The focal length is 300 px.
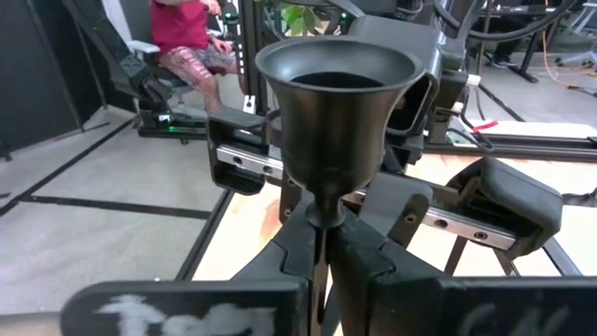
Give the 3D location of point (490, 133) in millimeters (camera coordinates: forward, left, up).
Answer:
(647, -412, 74)

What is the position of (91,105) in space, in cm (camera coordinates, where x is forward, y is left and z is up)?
(259.2, 176.3, 53.7)

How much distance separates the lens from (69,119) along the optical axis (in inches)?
93.39

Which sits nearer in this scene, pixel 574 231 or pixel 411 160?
pixel 411 160

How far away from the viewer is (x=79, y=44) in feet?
7.898

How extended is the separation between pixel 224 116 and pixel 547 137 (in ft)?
2.383

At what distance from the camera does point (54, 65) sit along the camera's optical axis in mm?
2185

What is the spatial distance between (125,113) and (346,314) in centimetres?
319.9

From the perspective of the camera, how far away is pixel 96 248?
143.4cm

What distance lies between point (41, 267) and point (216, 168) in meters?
1.646

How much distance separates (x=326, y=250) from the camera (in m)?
0.091

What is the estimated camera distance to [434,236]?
16.53 inches

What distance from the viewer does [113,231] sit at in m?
1.529

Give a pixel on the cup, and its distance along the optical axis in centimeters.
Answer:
(332,140), 7.2 centimeters

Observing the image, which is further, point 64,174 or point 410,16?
point 64,174

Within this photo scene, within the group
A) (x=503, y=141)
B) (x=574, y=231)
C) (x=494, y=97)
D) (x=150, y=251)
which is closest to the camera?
(x=574, y=231)

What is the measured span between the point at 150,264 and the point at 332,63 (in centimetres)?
150.6

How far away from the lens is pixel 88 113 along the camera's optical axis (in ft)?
8.390
